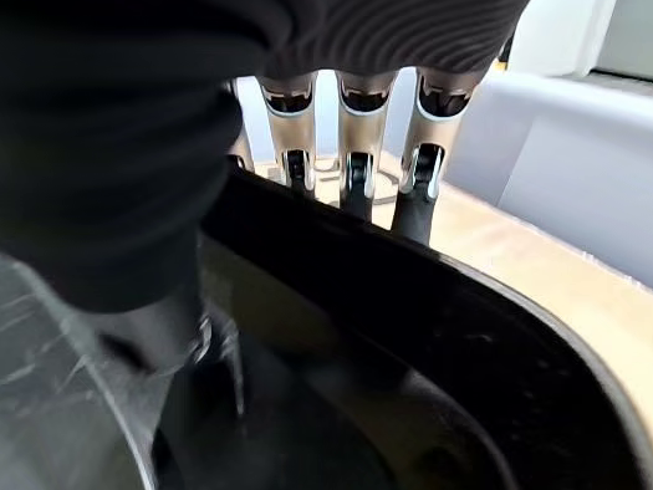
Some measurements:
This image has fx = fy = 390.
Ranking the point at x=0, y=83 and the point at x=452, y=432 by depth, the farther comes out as the point at x=452, y=432.
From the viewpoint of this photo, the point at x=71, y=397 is 0.137 m away.
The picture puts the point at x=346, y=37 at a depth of 0.074 m.
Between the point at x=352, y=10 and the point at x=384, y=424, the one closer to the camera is the point at x=352, y=10.
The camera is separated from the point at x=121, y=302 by 0.071 m.
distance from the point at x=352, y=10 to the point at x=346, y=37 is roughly 0.007 m
